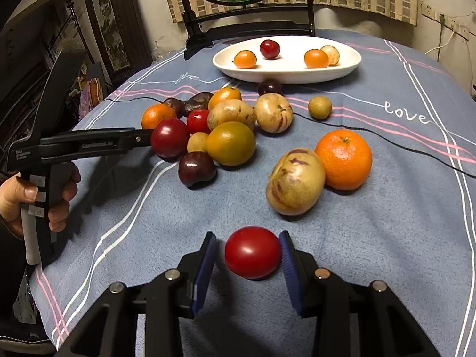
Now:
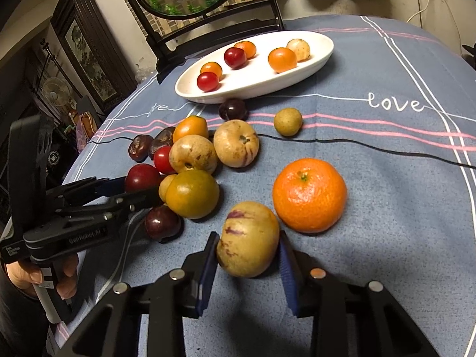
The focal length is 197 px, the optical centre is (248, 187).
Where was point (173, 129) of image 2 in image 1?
[210, 94]
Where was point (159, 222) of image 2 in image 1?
[196, 165]
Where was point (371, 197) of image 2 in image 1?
[386, 172]
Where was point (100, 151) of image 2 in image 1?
[117, 108]
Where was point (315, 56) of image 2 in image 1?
[342, 64]
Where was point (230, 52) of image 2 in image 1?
[267, 43]
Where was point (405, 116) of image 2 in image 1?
[413, 125]
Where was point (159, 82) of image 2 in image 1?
[186, 58]
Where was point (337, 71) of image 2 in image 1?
[359, 80]
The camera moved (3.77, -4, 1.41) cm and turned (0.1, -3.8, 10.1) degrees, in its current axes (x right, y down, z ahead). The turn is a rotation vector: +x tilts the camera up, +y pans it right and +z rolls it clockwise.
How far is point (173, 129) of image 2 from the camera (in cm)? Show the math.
Same point in image 1: (210, 94)
Lens distortion: too large to triangulate
Estimated depth ≈ 22.1 cm
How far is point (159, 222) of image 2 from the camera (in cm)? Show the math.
Same point in image 1: (196, 165)
Lens distortion: too large to triangulate
Estimated depth ≈ 14.4 cm
